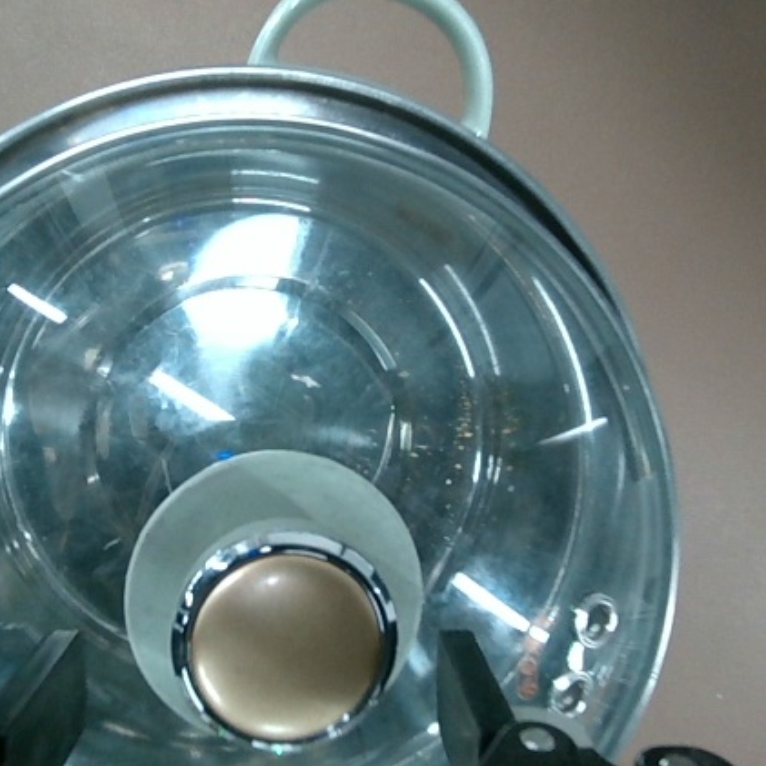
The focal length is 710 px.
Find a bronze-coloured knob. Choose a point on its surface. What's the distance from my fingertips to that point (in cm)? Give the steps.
Where the fingertips would meet: at (261, 654), depth: about 16.4 cm
Bronze-coloured knob: at (284, 645), depth: about 13.4 cm
Ahead = object depth - fingertip depth = 13.4 - 16.4 = -3.0 cm
Right of the fingertips: about 0.6 cm
Down from the fingertips: about -1.3 cm
Distance = sqrt(ahead^2 + right^2 + down^2) = sqrt((-3.0)^2 + 0.6^2 + (-1.3)^2) = 3.3 cm
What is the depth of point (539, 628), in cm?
19.8
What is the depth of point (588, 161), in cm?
33.7
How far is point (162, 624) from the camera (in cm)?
14.7
